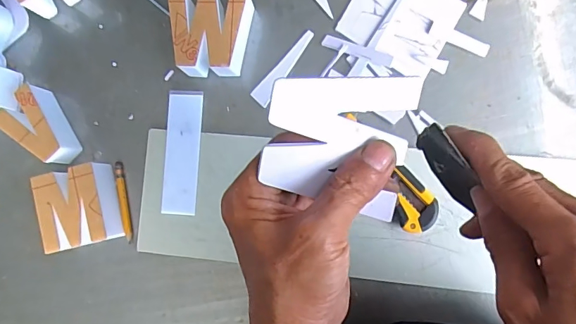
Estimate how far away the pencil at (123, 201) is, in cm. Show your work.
Edges: (117, 161), (130, 242)
Actual size across the line of sight ≈ 9.2 cm
Apparent size = √((130 − 117)² + (242 − 161)²) = 82 px
Focal length ≈ 430 px
Distance from the camera = focal length × actual size ÷ apparent size = 430 × 9.2 ÷ 82 = 48.2 cm
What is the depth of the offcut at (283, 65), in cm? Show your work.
Edges: (309, 30), (259, 104)
Actual size across the line of sight ≈ 9.8 cm
Apparent size = √((309 − 259)² + (104 − 30)²) = 89 px
Distance from the camera = focal length × actual size ÷ apparent size = 430 × 9.8 ÷ 89 = 47.3 cm
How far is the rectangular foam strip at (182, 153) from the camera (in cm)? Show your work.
Edges: (186, 91), (177, 214)
Actual size across the line of sight ≈ 13.7 cm
Apparent size = √((186 − 177)² + (214 − 91)²) = 123 px
Distance from the camera = focal length × actual size ÷ apparent size = 430 × 13.7 ÷ 123 = 47.9 cm
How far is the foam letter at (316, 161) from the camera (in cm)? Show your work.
Edges: (417, 76), (383, 221)
Actual size across the line of sight ≈ 8.2 cm
Apparent size = √((417 − 383)² + (221 − 76)²) = 149 px
Distance from the camera = focal length × actual size ÷ apparent size = 430 × 8.2 ÷ 149 = 23.7 cm
